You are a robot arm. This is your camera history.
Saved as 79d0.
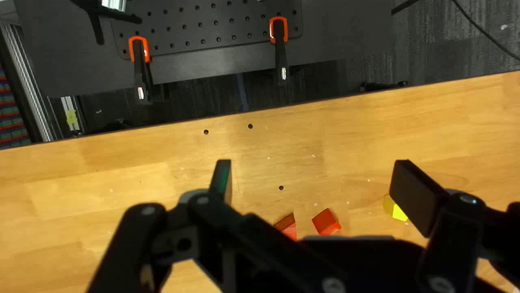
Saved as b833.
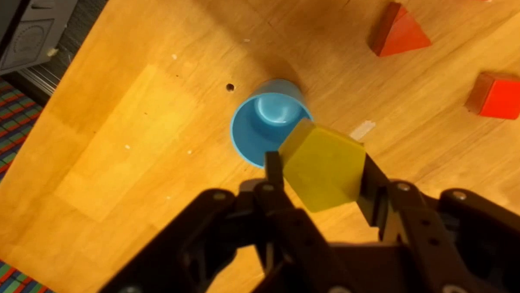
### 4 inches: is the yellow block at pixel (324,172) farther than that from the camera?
yes

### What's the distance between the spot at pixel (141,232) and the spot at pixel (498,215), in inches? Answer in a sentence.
The vector from the spot at pixel (141,232) to the spot at pixel (498,215) has a length of 19.5 inches.

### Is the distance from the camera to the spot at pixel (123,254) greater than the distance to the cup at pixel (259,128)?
yes

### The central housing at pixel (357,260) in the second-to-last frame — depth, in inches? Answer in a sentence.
The camera depth at the central housing at pixel (357,260) in the second-to-last frame is 3.4 inches.

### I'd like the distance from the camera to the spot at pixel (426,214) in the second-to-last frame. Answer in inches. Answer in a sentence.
Along the camera's viewing axis, the spot at pixel (426,214) in the second-to-last frame is 5.1 inches out.

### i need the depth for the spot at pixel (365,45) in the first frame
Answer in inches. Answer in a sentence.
From where the picture was taken, the spot at pixel (365,45) in the first frame is about 20.6 inches away.

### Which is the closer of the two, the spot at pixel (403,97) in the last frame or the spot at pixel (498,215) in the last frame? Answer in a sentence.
Out of the spot at pixel (403,97) in the last frame and the spot at pixel (498,215) in the last frame, closest to the camera is the spot at pixel (498,215) in the last frame.

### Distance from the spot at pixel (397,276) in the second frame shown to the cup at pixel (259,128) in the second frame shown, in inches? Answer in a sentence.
Measured point to point, the cup at pixel (259,128) in the second frame shown and the spot at pixel (397,276) in the second frame shown are 11.0 inches apart.

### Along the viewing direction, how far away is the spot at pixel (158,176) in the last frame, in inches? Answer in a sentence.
The photo places the spot at pixel (158,176) in the last frame at a depth of 17.8 inches.

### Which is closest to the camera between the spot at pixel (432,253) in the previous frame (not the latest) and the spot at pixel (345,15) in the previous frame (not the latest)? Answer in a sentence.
Of the two, the spot at pixel (432,253) in the previous frame (not the latest) and the spot at pixel (345,15) in the previous frame (not the latest), the one nearest the camera is the spot at pixel (432,253) in the previous frame (not the latest).

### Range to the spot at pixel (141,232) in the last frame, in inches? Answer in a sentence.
The spot at pixel (141,232) in the last frame is at a depth of 20.0 inches.

